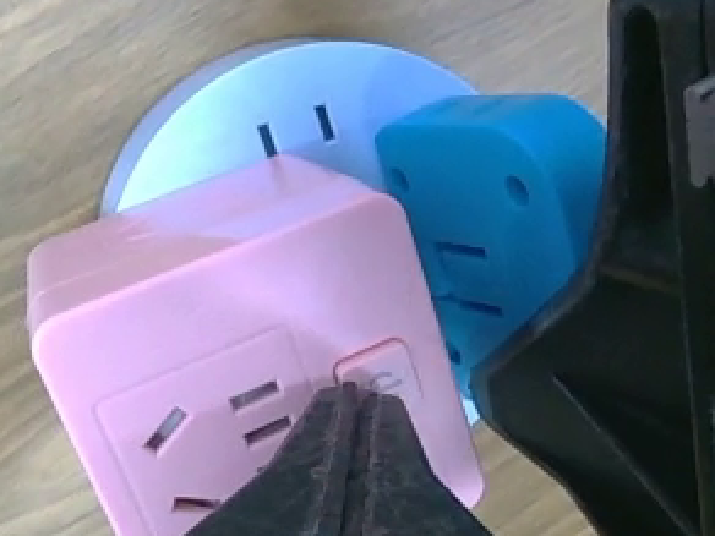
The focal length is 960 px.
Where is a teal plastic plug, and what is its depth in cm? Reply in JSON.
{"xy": [498, 174], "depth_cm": 16.7}
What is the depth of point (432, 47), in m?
0.23
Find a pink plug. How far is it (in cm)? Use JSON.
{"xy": [192, 316], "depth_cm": 13.9}
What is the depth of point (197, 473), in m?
0.14
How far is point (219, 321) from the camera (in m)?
0.14
